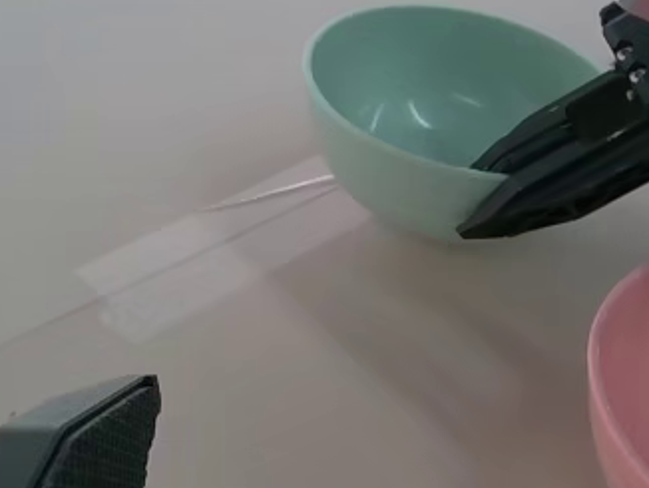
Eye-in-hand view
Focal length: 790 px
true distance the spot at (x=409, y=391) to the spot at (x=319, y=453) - 1.6 inches
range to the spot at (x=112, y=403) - 3.6 inches
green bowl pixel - (x=425, y=106)
